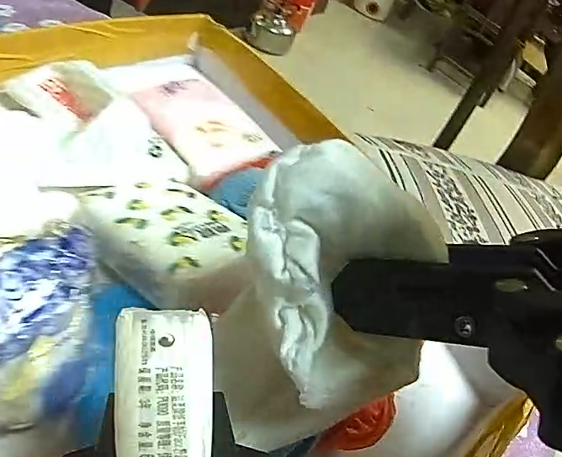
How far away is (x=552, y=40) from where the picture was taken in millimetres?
2940

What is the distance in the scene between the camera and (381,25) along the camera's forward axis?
3287mm

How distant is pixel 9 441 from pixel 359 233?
0.140 meters

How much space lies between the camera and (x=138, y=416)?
7.6cm

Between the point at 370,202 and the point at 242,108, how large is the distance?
24.1cm

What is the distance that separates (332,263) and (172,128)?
174 mm

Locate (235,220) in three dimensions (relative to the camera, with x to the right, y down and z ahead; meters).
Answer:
(-0.019, -0.004, 0.221)

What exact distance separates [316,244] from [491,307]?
4.4cm

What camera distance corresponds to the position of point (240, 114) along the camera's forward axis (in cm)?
29.8

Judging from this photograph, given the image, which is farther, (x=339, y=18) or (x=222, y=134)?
(x=339, y=18)

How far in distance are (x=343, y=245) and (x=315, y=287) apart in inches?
0.50

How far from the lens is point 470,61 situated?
3.100 meters

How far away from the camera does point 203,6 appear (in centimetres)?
207.8

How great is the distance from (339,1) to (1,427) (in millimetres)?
3577

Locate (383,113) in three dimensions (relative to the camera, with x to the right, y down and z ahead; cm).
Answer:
(47.0, -51.3, 226.6)

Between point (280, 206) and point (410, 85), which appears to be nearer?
point (280, 206)

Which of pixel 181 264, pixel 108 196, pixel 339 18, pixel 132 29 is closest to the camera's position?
pixel 181 264

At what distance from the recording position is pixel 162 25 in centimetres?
33.2

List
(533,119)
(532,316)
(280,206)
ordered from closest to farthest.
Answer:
(532,316) → (280,206) → (533,119)

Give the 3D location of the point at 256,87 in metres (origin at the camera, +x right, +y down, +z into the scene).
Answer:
(-0.014, -0.093, 0.334)

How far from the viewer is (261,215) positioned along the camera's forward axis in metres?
0.120

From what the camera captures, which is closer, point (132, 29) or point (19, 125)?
point (19, 125)

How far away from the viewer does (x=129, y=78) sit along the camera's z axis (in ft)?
1.083
